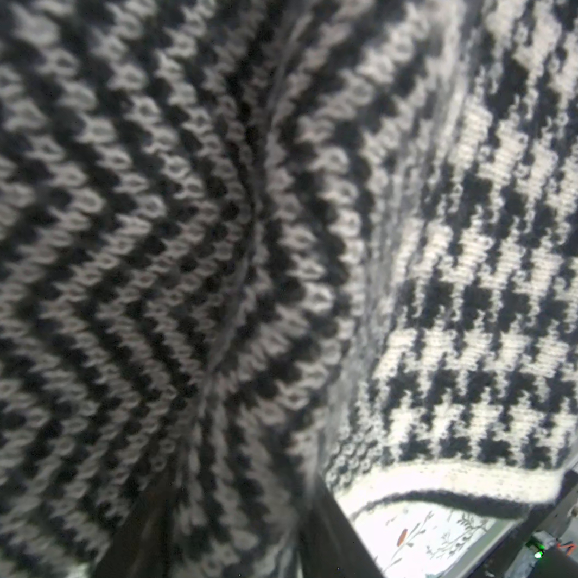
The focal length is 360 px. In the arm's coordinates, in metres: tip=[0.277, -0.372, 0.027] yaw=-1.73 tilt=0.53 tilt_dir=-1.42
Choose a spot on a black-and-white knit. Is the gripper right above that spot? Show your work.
Black-and-white knit: pixel (242, 217)
Going straight down, the gripper lands at: (245, 490)
Error right in the picture ~ 0.004 m
Error up in the picture ~ 0.065 m
Picture right, in the arm's axes = (cos(yaw), sin(yaw)) = (cos(-1.73), sin(-1.73)) = (-0.159, -0.987)
Picture up, in the arm's axes = (-sin(yaw), cos(yaw)) = (0.987, -0.159)
Move = error right * picture right + error up * picture up = 0.004 * (-0.159, -0.987) + 0.065 * (0.987, -0.159) = (0.064, -0.014) m
New position = tip + move = (0.277, -0.372) + (0.064, -0.014) = (0.341, -0.386) m
Distance to move = sqrt(0.064**2 + (-0.014)**2) = 0.066 m
Lined up (within 0.02 m)? 0.066 >= 0.02, so no
